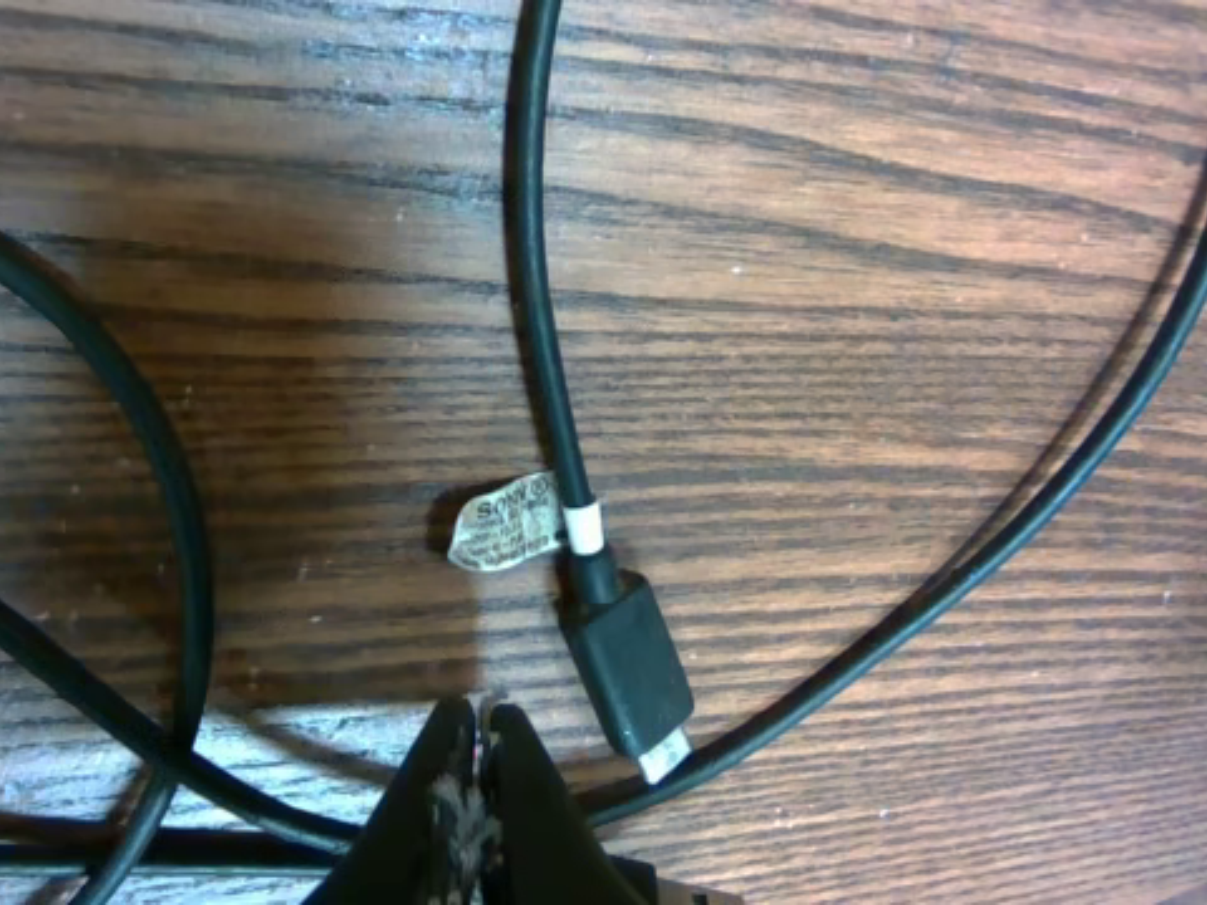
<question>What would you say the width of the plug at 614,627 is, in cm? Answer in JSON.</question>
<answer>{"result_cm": 1.3}</answer>
